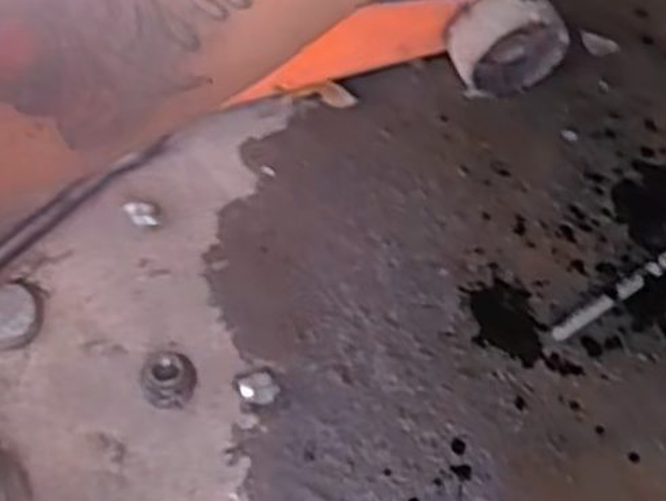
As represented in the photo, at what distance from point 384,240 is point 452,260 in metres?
0.056

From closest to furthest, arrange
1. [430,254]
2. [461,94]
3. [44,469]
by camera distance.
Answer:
[44,469]
[430,254]
[461,94]

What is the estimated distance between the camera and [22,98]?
250 mm

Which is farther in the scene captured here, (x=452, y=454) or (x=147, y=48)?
(x=452, y=454)

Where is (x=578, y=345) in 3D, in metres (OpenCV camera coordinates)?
(0.187, 0.072, 0.738)

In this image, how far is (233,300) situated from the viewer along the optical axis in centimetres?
73.5

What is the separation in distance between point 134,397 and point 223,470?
0.084 meters

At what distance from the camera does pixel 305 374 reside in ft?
2.309

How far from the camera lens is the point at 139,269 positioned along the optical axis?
2.431ft

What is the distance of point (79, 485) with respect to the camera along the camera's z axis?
653mm

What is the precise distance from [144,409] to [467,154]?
347 millimetres

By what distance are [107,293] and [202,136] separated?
165 mm

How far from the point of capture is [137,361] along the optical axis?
70.4 cm

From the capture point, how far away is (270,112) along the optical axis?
0.827m

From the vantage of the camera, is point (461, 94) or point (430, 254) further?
point (461, 94)

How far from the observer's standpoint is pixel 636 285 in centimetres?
76.4

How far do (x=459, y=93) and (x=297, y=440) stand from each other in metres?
0.351

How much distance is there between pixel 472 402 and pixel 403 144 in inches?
9.24

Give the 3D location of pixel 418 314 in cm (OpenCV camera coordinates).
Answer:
(6.6, 4.9, 74.3)

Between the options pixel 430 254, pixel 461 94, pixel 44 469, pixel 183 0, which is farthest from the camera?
pixel 461 94

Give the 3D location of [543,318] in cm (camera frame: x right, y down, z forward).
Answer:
(16.3, 5.2, 74.7)

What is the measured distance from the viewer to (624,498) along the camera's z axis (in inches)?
26.70
